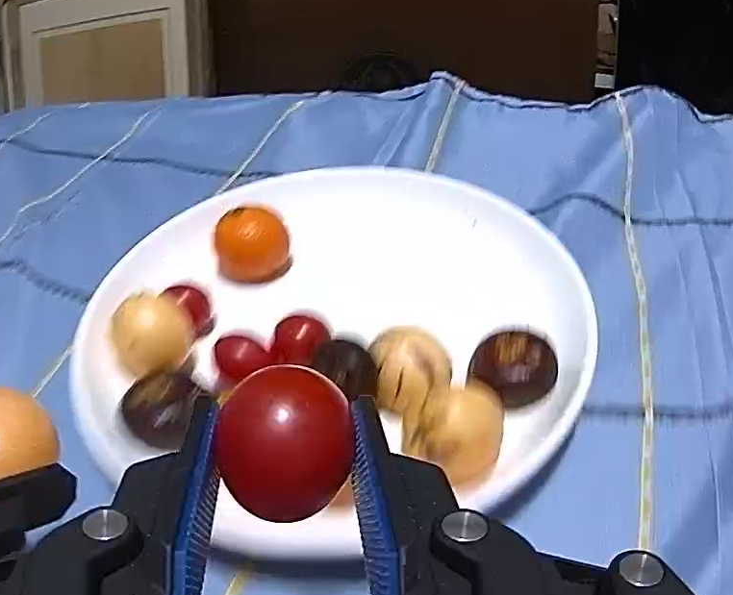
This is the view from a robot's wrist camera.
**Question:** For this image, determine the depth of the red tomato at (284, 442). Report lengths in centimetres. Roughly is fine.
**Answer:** 11

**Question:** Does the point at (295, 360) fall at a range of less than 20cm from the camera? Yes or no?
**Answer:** No.

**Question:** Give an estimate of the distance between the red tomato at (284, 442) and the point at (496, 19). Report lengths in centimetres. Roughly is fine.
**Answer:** 116

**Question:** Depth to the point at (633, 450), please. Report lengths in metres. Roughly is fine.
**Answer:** 0.25

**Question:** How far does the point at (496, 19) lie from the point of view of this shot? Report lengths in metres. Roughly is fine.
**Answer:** 1.08

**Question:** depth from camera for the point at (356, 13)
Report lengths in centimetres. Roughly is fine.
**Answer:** 113

